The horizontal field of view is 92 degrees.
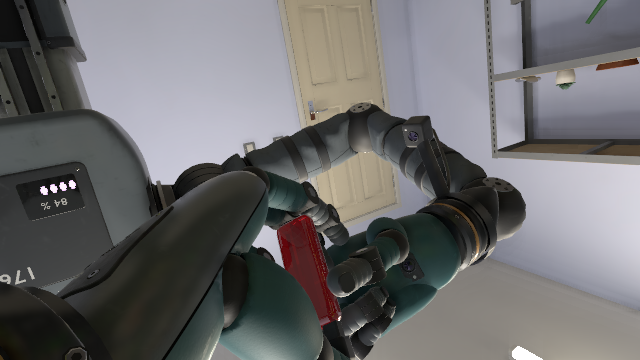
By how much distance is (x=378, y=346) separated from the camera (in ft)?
6.37

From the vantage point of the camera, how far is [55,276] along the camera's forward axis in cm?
33.8

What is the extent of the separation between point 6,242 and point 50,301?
37.1 cm

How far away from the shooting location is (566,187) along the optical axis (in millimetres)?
2031

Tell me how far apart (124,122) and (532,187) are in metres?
2.76

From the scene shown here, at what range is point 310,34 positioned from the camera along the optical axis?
2378 mm

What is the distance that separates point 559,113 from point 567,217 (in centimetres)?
69.5

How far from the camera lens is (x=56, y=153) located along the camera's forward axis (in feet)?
1.08

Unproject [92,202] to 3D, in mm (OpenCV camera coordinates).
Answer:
(-257, 25, 350)

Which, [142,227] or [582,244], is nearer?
[142,227]

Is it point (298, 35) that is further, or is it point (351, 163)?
point (351, 163)

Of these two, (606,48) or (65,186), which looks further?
(606,48)

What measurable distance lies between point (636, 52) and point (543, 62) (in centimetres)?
70.1

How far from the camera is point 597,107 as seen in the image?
1.79 meters

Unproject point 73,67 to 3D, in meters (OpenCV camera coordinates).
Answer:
(-0.380, -0.173, 0.477)

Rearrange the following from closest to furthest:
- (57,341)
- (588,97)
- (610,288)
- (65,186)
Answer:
(57,341)
(65,186)
(588,97)
(610,288)

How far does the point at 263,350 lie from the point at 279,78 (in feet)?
7.75

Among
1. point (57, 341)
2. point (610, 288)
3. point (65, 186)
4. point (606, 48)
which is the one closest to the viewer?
point (57, 341)

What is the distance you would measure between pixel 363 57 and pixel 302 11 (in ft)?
2.05

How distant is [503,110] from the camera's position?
7.419 feet

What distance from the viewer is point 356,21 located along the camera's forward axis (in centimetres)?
255.2

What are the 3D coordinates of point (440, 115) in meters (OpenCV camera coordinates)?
(1.074, -0.575, 2.760)

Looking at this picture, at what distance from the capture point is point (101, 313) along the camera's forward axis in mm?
67
